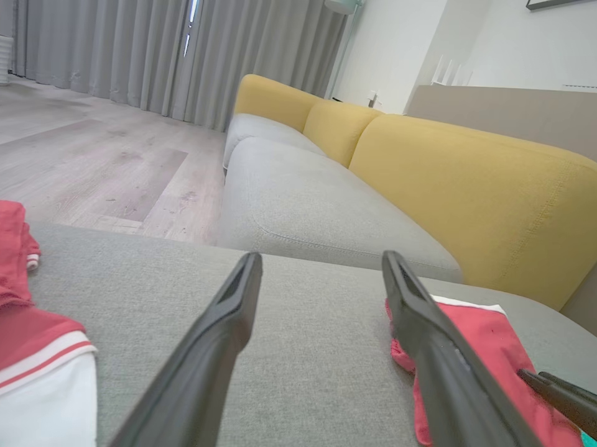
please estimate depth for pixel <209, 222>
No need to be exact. Pixel <209, 222> sits 128 cm from the camera.
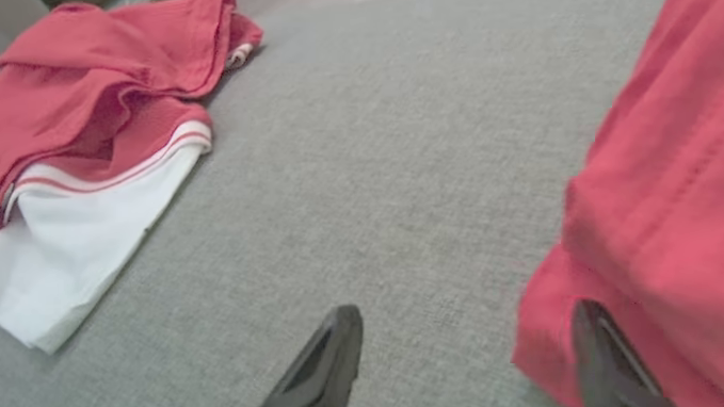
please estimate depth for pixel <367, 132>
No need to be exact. Pixel <367, 132> sits 24 cm from the camera.
